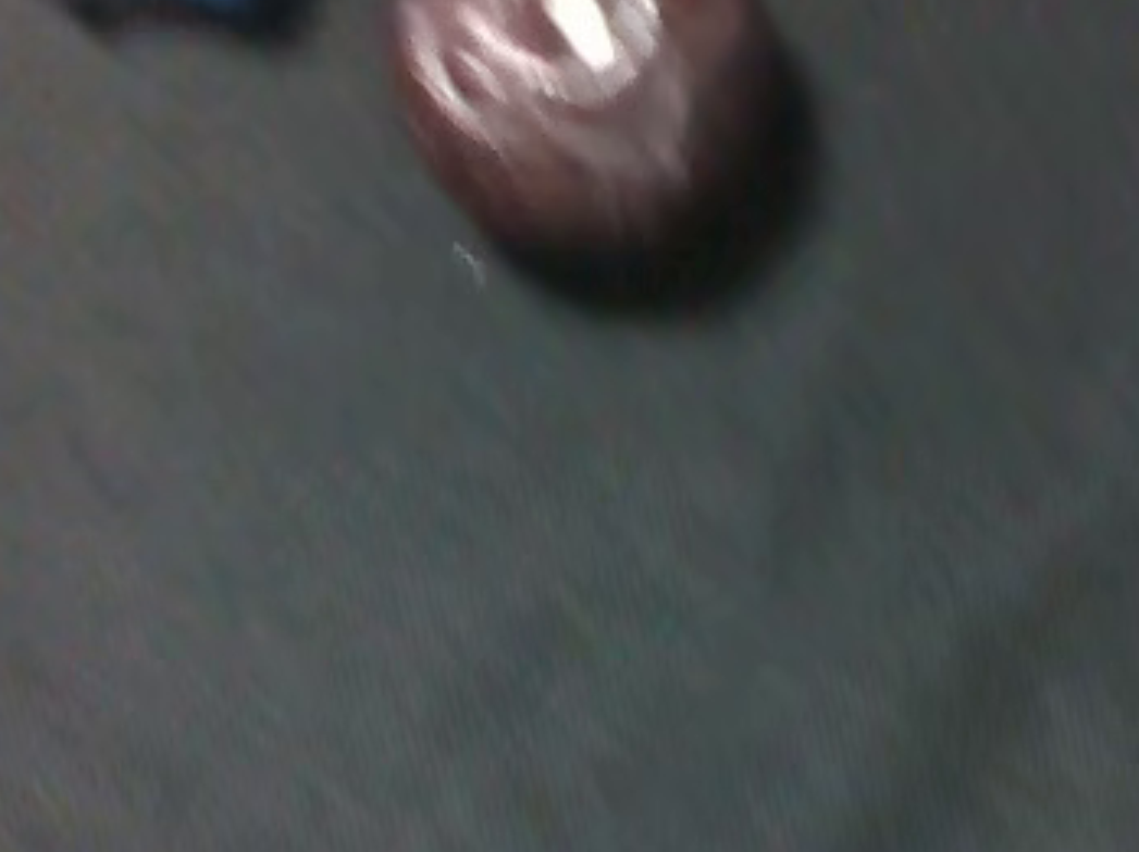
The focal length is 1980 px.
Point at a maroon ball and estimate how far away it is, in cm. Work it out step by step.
Location: (589, 60)
Endpoints: (399, 60), (778, 60)
Apparent size = 778 - 399 = 379 px
Actual size ≈ 5.7 cm
Depth = focal length · actual size / apparent size = 1980 · 5.7 / 379 = 29.8 cm
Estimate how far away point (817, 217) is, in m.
0.339
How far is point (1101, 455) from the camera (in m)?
0.342
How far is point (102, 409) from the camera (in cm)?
34.5
